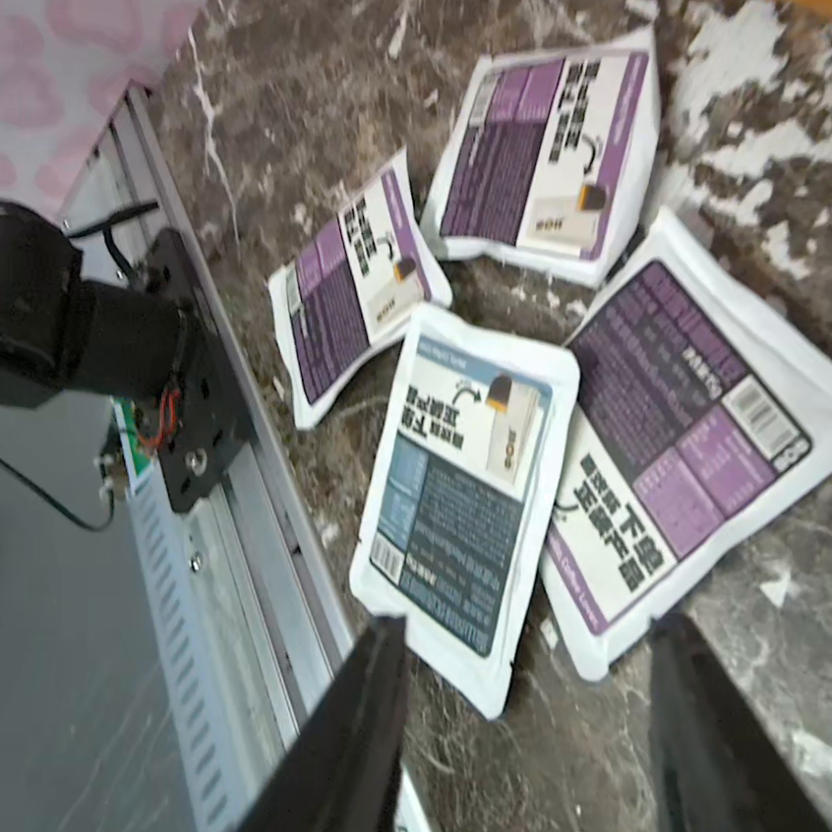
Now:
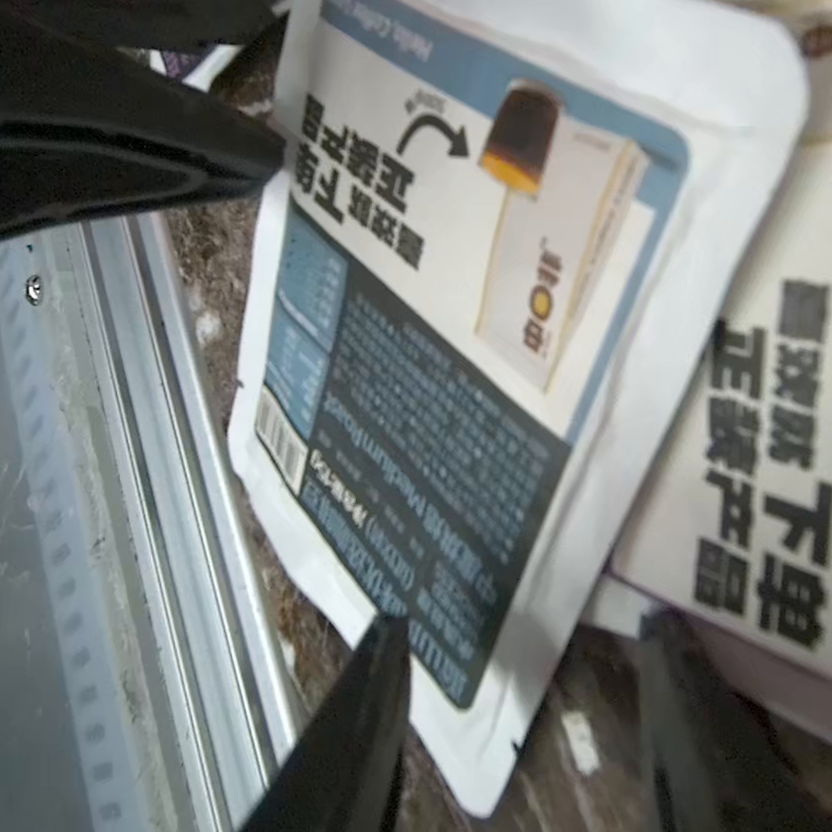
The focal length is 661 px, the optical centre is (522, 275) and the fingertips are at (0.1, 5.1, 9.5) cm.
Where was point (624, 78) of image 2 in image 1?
[530, 369]
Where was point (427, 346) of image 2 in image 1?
[465, 481]
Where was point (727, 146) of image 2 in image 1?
[562, 388]
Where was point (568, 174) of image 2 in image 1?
[516, 402]
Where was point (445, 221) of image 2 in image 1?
[472, 427]
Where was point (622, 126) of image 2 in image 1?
[531, 384]
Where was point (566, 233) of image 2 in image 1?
[517, 422]
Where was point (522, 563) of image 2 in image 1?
[509, 565]
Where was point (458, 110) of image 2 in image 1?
[476, 385]
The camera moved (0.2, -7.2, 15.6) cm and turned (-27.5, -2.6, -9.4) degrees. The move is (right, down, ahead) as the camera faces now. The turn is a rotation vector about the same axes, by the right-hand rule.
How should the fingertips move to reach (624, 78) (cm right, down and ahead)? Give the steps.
In image 1: (530, 369)
Lens distortion: small, but non-square pixels can throw off triangulation
Depth by eye ~ 8.9 cm
Right of the camera ~ 1.4 cm
Down from the camera ~ -2.5 cm
From the fingertips = (right, down, depth) - fingertips = (1.4, -2.5, 8.9) - (0.1, 5.1, 9.5) = (1.3, -7.6, -0.6) cm
Between the fingers? no
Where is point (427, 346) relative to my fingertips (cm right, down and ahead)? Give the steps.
In image 1: (465, 481)
Lens distortion: small, but non-square pixels can throw off triangulation
Depth by eye ~ 11.5 cm
Right of the camera = (x - centre x) * depth / focal length = (427 - 522) * 11.5 / 661 = -1.7 cm
Down from the camera = (y - centre y) * depth / focal length = (346 - 275) * 11.5 / 661 = 1.2 cm
From the fingertips = (right, down, depth) - fingertips = (-1.7, 1.2, 11.5) - (0.1, 5.1, 9.5) = (-1.8, -3.9, 2.0) cm
Between the fingers? no
